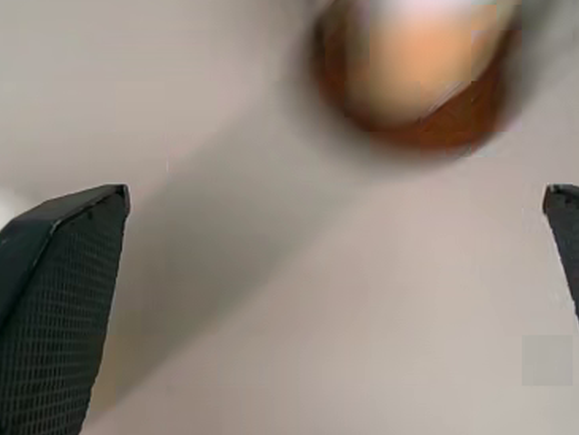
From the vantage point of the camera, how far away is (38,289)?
6.9 cm

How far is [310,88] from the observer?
11.56 inches

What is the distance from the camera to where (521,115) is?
278mm

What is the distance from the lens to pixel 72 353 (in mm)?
79

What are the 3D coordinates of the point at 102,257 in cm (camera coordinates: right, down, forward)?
(-2.7, 0.6, 9.2)

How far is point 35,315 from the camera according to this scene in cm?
6.8

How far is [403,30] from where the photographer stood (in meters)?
0.208

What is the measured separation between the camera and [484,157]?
0.887ft

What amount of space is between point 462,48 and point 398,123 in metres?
0.067

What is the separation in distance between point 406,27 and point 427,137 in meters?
0.079

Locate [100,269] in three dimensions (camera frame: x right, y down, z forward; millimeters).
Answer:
(-27, 7, 91)

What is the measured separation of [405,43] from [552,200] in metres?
0.124

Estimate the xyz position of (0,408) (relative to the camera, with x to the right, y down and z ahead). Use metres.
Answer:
(-0.028, 0.019, 0.062)

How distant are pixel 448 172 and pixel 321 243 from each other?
0.063 meters

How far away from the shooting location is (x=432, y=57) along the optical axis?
8.62 inches

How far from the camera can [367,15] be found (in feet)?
0.688
